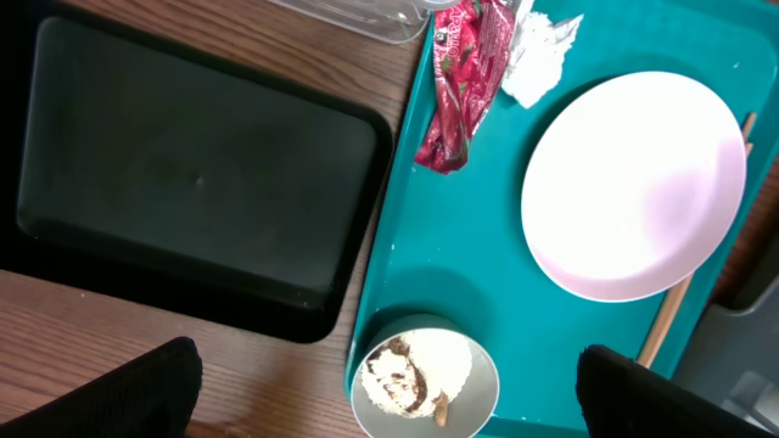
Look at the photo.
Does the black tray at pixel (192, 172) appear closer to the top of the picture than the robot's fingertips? yes
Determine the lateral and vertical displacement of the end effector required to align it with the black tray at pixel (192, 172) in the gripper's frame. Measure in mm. left: 153 mm, down: 28 mm
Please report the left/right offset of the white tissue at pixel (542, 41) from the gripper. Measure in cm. right: 10.2 cm
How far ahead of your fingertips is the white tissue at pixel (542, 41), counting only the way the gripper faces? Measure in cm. 22.0 cm
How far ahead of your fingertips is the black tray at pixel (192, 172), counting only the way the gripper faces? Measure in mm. 218 mm
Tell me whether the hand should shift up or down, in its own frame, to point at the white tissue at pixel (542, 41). up
